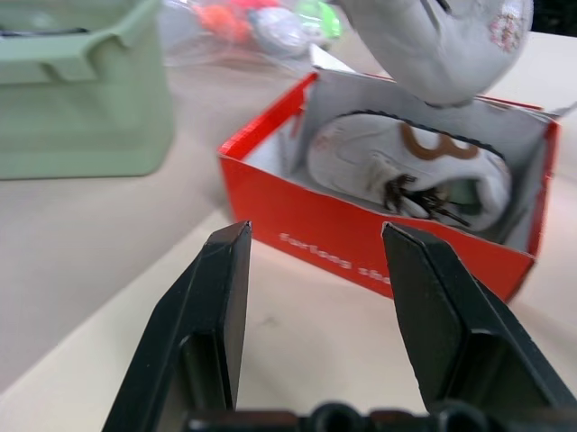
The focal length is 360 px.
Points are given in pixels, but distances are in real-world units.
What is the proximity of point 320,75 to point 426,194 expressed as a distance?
0.136 m

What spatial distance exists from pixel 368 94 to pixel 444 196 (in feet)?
0.348

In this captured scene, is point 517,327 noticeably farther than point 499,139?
No

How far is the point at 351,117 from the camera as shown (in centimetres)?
26.5

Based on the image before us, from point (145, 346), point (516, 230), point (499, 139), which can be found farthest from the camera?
point (499, 139)

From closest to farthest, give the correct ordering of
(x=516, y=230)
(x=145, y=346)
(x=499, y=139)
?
(x=145, y=346), (x=516, y=230), (x=499, y=139)

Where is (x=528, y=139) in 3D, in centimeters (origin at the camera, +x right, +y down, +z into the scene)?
(17.2, -5.5, 25.0)

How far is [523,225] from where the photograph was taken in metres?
0.204

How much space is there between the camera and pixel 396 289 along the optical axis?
0.094m

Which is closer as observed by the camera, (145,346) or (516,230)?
(145,346)

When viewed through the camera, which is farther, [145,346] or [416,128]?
[416,128]

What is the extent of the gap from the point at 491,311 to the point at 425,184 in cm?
18.3

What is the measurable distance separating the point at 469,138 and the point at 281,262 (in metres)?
0.169

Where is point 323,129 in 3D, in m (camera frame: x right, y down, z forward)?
(0.028, -0.067, 0.273)

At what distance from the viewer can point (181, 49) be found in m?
0.511

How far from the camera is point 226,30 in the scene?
1.604 feet

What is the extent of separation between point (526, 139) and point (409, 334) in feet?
0.769

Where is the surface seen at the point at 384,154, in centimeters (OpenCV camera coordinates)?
(6.8, -4.4, 24.8)

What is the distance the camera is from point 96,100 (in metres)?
0.266

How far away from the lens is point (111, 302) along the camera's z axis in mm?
248

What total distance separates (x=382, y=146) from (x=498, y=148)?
90 millimetres

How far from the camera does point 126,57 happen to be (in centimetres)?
27.3

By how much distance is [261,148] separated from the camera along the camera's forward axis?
268 millimetres
